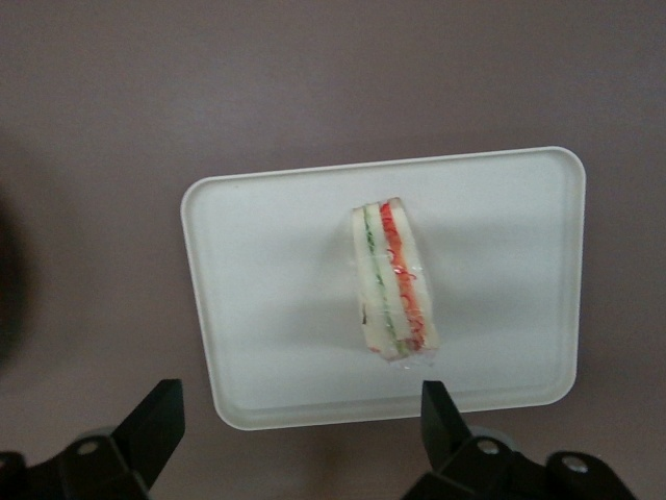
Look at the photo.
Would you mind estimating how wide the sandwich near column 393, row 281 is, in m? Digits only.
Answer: 0.056
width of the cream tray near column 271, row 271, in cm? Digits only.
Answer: 26.8
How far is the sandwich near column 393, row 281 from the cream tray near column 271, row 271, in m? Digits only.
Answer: 0.129
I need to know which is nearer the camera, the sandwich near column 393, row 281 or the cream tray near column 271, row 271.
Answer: sandwich
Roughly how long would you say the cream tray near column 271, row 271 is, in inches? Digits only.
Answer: 15.0
